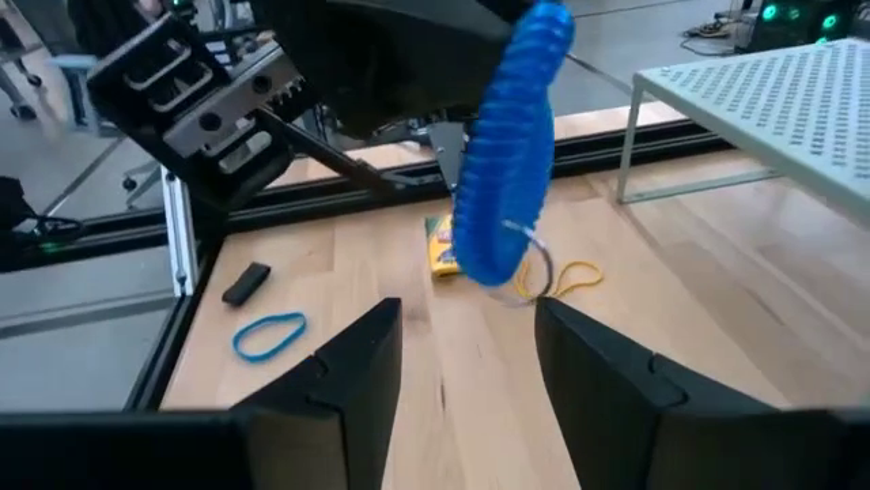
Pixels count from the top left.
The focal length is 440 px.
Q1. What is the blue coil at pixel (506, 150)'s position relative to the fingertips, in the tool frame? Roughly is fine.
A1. 0.00 m right, 0.04 m up and 0.01 m back from the fingertips.

